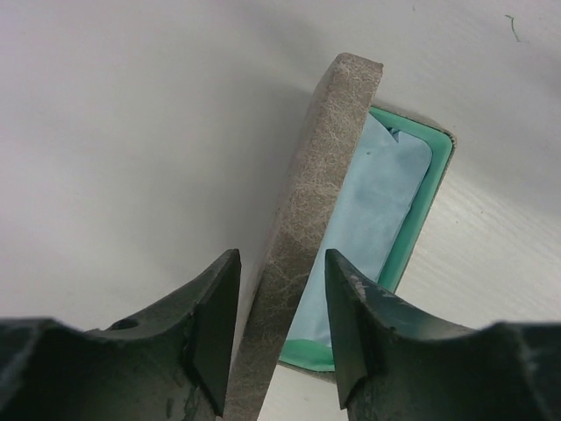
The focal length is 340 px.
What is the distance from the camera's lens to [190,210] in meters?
0.21

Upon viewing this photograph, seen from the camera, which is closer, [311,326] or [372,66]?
[372,66]

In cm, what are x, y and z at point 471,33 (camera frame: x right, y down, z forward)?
(10.5, -10.0, 19.2)

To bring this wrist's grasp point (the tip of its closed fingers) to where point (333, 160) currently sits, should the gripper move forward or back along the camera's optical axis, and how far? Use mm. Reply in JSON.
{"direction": "back", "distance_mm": 28}

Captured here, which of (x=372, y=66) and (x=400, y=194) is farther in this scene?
(x=400, y=194)

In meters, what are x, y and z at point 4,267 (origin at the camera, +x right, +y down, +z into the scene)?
(-0.177, 0.037, 0.212)

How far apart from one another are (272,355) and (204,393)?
58 mm

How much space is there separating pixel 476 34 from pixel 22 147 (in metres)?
0.27

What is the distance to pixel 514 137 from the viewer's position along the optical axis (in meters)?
0.20

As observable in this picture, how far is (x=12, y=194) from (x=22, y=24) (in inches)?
3.82

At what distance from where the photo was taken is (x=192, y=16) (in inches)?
7.49

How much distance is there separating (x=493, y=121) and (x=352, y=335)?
179 millimetres

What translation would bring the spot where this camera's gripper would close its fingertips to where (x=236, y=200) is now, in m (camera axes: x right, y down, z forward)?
(-0.028, -0.025, 0.057)

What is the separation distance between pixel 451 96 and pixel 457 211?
0.224 feet

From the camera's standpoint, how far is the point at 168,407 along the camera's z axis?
0.202ft

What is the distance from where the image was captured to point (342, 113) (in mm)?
118

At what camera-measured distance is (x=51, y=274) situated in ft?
0.70

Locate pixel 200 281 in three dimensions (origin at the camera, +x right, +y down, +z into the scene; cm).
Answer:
(-2.5, 2.1, 10.1)

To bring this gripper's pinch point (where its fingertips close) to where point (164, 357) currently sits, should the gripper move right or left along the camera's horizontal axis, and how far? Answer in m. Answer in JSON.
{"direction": "left", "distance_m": 0.017}

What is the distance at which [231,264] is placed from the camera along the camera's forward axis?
0.12 m

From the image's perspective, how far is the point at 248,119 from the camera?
19.9 cm

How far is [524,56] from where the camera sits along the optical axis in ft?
0.64

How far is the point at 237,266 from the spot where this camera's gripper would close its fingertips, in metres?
0.03

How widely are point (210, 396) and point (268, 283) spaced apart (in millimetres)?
49

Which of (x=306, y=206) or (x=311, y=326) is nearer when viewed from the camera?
(x=306, y=206)
